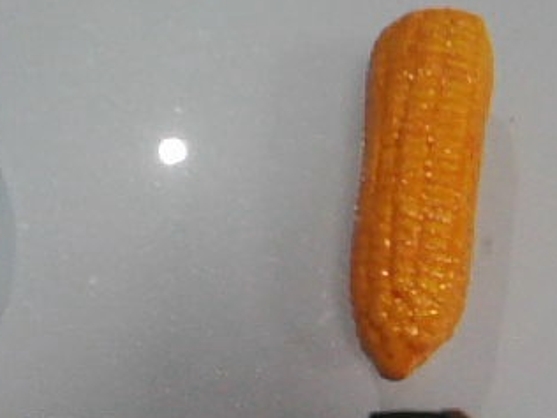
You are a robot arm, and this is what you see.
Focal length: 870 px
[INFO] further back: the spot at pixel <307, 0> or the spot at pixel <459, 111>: spot at pixel <307, 0>
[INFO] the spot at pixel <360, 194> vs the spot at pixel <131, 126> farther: spot at pixel <131, 126>
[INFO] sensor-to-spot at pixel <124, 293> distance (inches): 13
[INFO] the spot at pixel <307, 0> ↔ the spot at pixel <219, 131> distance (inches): 3
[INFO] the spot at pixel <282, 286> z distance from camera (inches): 12
